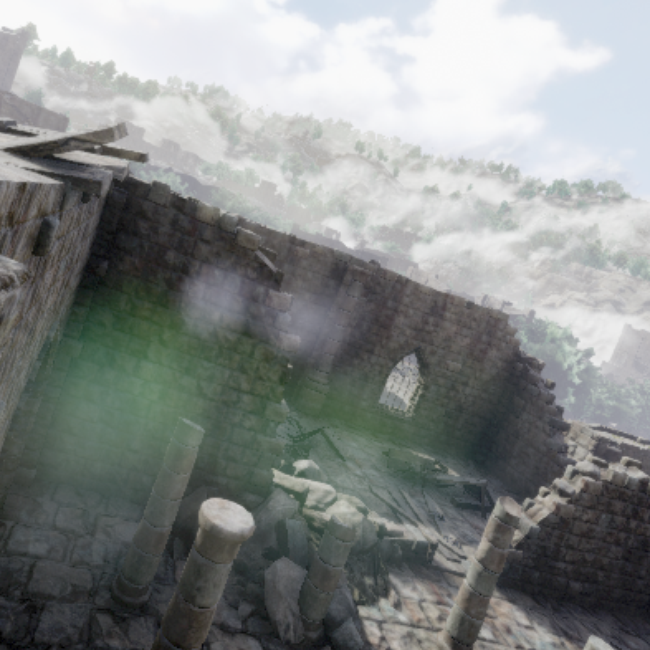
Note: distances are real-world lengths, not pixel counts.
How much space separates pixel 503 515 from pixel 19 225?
11029 millimetres

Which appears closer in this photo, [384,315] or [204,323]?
[204,323]

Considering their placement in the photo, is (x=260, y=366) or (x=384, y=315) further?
(x=384, y=315)

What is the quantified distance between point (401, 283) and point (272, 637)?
15568 mm

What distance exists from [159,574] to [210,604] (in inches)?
209

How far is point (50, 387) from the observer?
35.6ft

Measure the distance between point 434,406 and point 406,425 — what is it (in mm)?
1585

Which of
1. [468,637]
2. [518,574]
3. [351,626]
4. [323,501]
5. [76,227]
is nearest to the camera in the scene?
[76,227]

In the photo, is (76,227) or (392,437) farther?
(392,437)

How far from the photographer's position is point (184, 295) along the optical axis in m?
11.6

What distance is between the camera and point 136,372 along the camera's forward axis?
11648 millimetres

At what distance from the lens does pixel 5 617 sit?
8.48m

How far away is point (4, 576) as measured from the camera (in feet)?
29.8

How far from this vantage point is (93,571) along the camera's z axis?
33.0ft

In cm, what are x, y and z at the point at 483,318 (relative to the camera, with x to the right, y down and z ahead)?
(713, -48, 2528)

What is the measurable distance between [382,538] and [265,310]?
22.3 ft

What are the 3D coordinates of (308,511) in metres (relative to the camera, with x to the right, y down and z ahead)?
(-0.48, 4.40, 13.59)

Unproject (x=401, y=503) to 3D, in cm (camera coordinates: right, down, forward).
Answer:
(231, 555, 1831)

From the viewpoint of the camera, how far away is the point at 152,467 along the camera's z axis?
1232 centimetres

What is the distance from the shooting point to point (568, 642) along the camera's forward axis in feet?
49.1

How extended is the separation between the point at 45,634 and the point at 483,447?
21.6m

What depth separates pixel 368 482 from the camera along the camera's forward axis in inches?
752

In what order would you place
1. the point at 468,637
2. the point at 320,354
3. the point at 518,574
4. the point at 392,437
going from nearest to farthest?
the point at 468,637 → the point at 518,574 → the point at 320,354 → the point at 392,437
